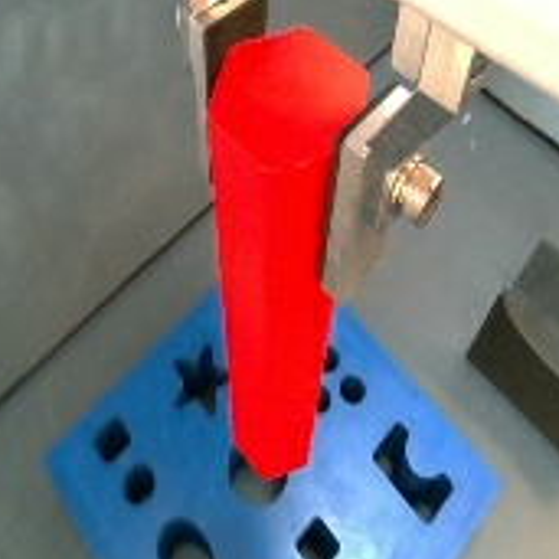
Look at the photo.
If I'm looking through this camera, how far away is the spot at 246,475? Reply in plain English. The z-distance from the camera to the spot at 246,475 is 15.4 in.
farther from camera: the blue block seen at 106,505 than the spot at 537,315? No.
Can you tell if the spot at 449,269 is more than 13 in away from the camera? Yes.
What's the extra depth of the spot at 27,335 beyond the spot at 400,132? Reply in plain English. Along the optical axis, the spot at 27,335 is offset behind the spot at 400,132 by 11.9 in.
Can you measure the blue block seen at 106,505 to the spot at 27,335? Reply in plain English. The direct distance between the blue block seen at 106,505 and the spot at 27,335 works out to 5.9 in.
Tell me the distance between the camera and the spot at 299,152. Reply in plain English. The picture puts the spot at 299,152 at a depth of 4.7 in.
